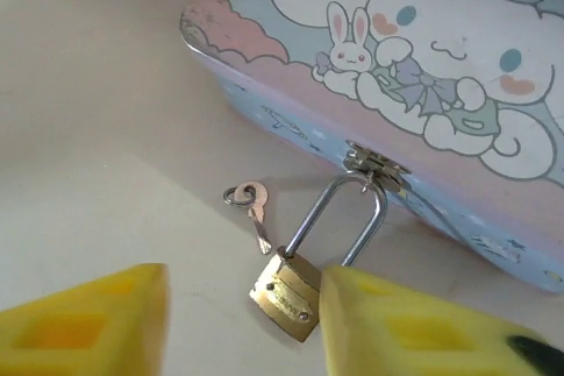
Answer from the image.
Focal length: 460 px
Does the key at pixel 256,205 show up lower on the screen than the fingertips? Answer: Nope.
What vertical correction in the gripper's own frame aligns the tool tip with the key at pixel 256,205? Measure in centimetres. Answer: The TCP, moving up or down in gripper coordinates to center on the key at pixel 256,205, needs to go 6 centimetres down.
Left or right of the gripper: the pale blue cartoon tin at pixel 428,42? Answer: The side of the gripper that the pale blue cartoon tin at pixel 428,42 is on is the right.
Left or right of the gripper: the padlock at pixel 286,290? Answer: The side of the gripper that the padlock at pixel 286,290 is on is the right.
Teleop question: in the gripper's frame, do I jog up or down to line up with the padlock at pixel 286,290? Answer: In the gripper's own frame, pointing straight at the padlock at pixel 286,290 requires the gripper to move down.
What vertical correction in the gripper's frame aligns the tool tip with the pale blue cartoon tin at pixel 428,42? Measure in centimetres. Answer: The up/down move of the end effector in its own frame that lines it up with the pale blue cartoon tin at pixel 428,42 is 3 centimetres up.
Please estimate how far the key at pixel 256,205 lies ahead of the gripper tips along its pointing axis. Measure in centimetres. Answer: Measured along the approach axis, the fingertips are short of the key at pixel 256,205 by 11 centimetres.
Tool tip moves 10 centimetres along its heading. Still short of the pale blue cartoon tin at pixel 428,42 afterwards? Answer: Nope
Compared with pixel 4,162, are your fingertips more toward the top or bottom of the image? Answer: The fingertips are nearer the bottom of the image than pixel 4,162.
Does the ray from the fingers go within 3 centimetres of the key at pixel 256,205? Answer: Nope
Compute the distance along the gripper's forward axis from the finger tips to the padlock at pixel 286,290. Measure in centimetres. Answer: Projected onto the approach axis, the distance from the fingertips to the padlock at pixel 286,290 comes to 6 centimetres.
